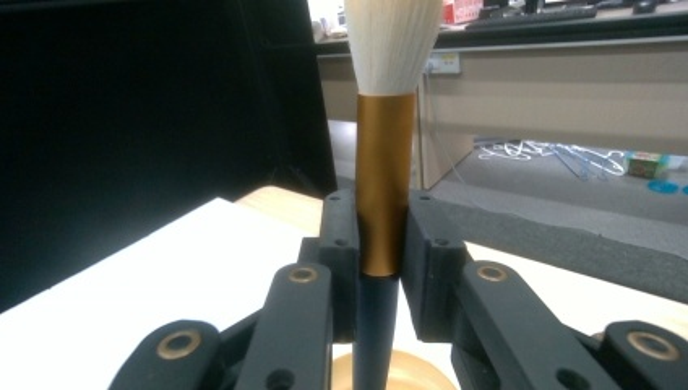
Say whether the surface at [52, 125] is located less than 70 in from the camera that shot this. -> yes
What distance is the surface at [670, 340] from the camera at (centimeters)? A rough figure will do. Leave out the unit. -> 6
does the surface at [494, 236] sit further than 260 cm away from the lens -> no
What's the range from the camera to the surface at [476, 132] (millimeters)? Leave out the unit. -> 1566
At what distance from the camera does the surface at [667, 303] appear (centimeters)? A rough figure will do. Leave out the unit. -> 31
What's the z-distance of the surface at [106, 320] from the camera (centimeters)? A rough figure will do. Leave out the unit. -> 37
